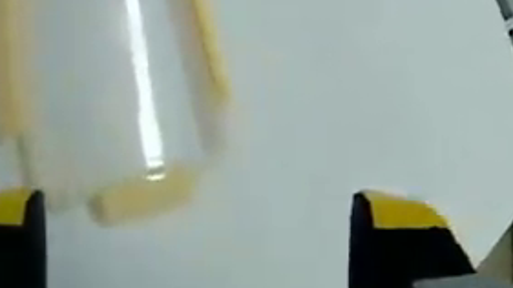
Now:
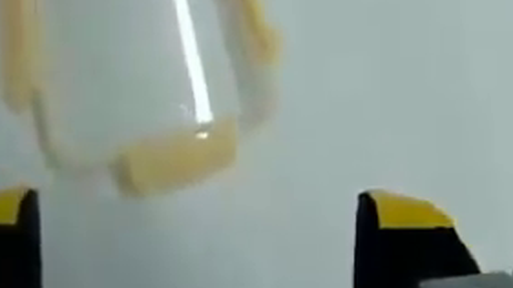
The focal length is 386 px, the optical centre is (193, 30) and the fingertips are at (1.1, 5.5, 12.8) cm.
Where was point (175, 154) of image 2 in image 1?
[139, 190]
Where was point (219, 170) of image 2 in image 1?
[177, 205]
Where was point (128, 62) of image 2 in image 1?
[101, 107]
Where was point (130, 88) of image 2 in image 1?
[102, 130]
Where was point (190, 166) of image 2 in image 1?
[152, 201]
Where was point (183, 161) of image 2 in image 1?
[146, 196]
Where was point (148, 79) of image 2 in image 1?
[118, 123]
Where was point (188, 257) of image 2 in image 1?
[150, 280]
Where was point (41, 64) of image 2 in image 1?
[24, 100]
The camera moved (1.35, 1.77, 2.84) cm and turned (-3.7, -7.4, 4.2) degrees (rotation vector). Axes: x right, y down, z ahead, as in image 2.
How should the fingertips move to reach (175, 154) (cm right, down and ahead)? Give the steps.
In image 1: (139, 190)
Lens distortion: significant, but it mostly cancels in the depth
Corrected for the turn = (139, 190) rotated by (3.7, 7.4, -4.2) degrees = (200, 162)
Parallax in x = 200 − 175 = 25 px
Pixels from centre = 200 − 193 = 7 px
Depth = (focal length × move right − pixels from centre × move ahead) ÷ parallax = (386 × 1.35 − 7 × 2.84) ÷ 25 = (521.1 − 19.88) ÷ 25 = 501.22 ÷ 25 = 20.0 cm
Right of the camera ≈ -1.0 cm
Down from the camera ≈ 6.7 cm
From the fingertips = (right, down, depth) − fingertips = (-1.0, 6.7, 20.0) − (1.1, 5.5, 12.8) = (-2.1, 1.2, 7.2) cm
If I closed now, would that point be between the fingertips? no
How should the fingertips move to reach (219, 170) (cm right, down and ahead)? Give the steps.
In image 1: (177, 205)
Lens distortion: too large to triangulate
Depth by eye ≈ 21.2 cm
Right of the camera ≈ 1.5 cm
Down from the camera ≈ 8.1 cm
From the fingertips = (right, down, depth) − fingertips = (1.5, 8.1, 21.2) − (1.1, 5.5, 12.8) = (0.4, 2.6, 8.4) cm
If I closed now, would that point be between the fingertips? no
